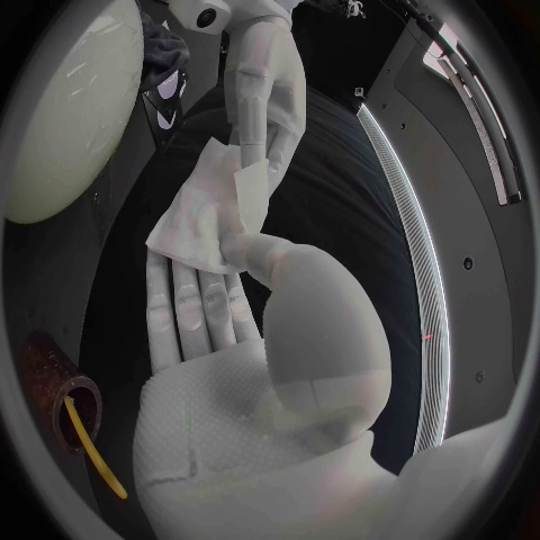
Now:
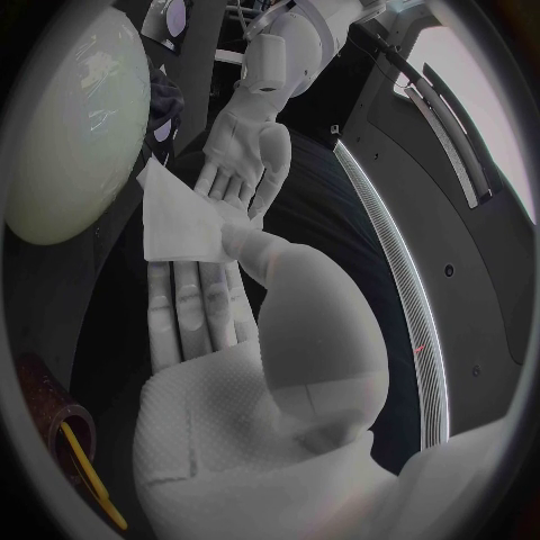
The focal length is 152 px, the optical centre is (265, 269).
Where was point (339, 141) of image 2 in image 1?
[363, 104]
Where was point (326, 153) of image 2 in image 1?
[349, 116]
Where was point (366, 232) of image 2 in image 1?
[386, 204]
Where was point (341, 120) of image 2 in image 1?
[366, 83]
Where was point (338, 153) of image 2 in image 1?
[361, 117]
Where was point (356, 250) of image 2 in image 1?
[374, 221]
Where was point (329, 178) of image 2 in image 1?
[350, 142]
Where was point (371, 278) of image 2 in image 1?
[388, 253]
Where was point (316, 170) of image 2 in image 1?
[337, 132]
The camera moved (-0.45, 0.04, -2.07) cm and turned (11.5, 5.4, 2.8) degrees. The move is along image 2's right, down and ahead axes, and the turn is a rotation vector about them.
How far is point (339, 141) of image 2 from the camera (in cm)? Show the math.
Same point in image 1: (363, 104)
Lens distortion: too large to triangulate
Depth ≈ 203.4 cm
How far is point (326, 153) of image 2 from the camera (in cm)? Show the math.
Same point in image 1: (349, 116)
Lens distortion: too large to triangulate
Depth ≈ 188.5 cm
